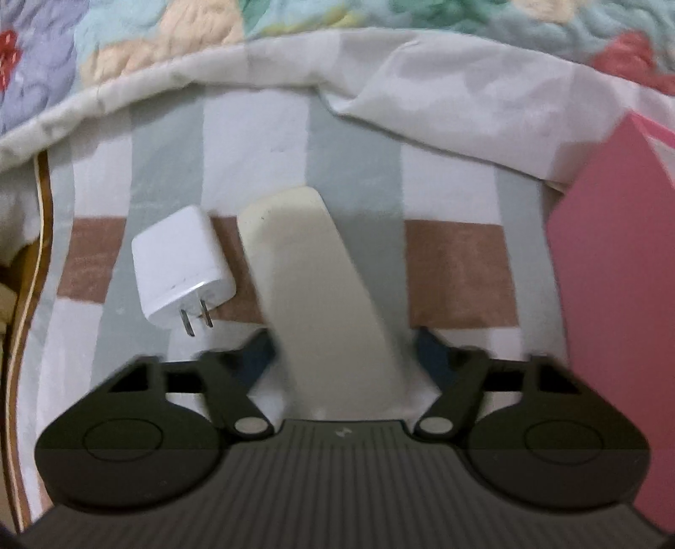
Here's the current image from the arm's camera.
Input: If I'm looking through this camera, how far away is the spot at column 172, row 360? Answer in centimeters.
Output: 16.4 centimeters
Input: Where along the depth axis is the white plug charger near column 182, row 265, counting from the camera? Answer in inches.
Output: 6.1 inches
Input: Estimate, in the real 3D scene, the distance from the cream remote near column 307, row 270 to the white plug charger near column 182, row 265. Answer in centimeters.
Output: 6.9 centimeters
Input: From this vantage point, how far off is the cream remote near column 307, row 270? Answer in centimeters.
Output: 15.9 centimeters
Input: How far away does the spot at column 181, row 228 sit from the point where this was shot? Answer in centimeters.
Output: 16.6 centimeters
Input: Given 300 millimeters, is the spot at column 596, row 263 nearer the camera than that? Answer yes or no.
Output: yes
